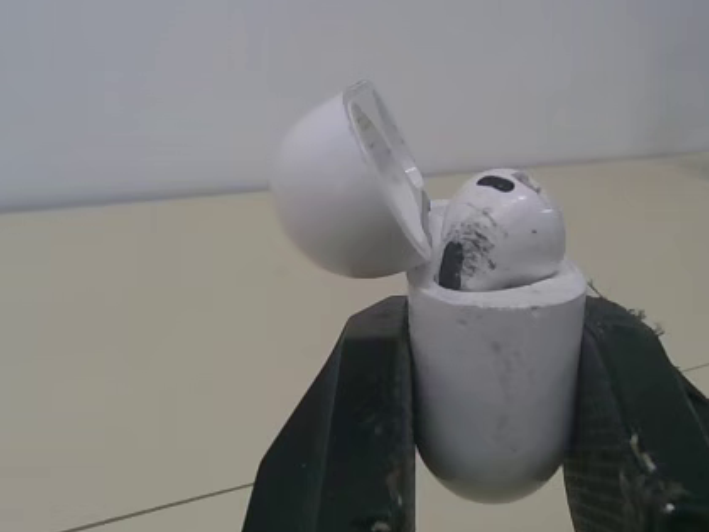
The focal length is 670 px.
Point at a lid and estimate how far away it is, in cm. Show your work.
Position in the image: (348, 188)
Opposite edges: (309, 114), (389, 275)
Span in pixels = √((389 - 309)² + (275 - 114)²) = 180 px
Physical span ≈ 1.9 cm
Depth = focal length × physical span / span in pixels = 670 × 1.9 / 180 = 7.1 cm
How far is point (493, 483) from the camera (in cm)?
7.8
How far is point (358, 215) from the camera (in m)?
0.067
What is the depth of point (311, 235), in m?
0.070
